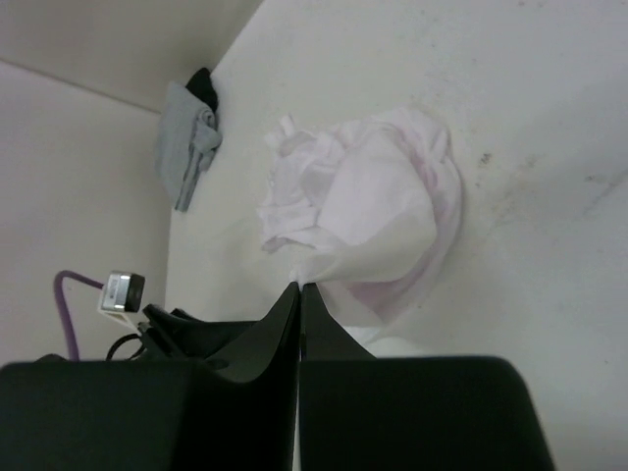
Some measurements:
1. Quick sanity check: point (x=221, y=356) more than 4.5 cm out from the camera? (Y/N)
Y
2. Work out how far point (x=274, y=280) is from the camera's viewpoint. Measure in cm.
46.7 cm
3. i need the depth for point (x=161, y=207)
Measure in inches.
36.4 in
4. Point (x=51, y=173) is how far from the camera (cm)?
79.3 cm
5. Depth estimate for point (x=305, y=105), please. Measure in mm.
465 mm
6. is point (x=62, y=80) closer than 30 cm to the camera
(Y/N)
N
